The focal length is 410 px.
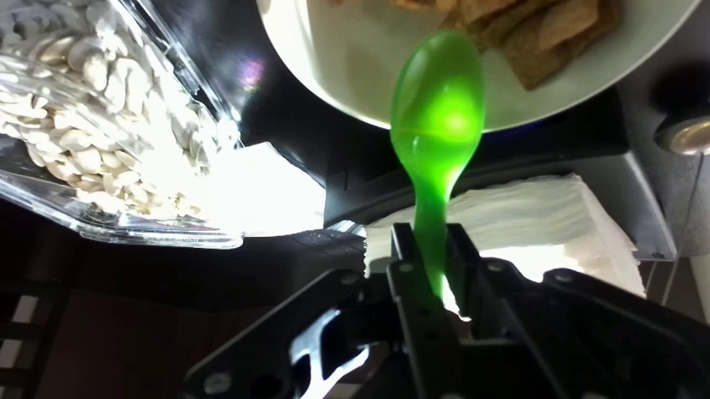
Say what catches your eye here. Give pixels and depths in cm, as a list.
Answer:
- pale cream bowl (355, 72): 15.1 cm
- bright green spoon (439, 105): 13.8 cm

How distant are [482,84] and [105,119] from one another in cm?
16.3

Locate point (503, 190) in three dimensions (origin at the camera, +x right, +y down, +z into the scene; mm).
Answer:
(91, -8, 255)

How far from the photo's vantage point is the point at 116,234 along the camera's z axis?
0.31 meters

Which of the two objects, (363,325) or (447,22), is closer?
(363,325)

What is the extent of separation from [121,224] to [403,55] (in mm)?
254

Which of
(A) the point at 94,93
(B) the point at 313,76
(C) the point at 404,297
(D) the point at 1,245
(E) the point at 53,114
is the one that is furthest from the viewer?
(D) the point at 1,245

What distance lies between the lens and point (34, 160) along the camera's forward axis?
25.5 centimetres

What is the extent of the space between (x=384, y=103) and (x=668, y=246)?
0.29 meters

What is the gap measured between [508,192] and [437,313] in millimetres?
176

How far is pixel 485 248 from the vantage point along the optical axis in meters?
0.25

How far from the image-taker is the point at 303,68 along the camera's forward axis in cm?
13.5

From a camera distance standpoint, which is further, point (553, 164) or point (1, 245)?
point (1, 245)

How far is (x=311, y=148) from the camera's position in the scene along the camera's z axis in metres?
0.31

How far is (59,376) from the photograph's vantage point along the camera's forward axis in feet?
4.51

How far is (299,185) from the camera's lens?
356mm

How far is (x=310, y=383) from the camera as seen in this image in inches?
3.79

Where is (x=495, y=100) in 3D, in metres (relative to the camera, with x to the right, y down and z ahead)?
(0.052, -0.039, 0.154)
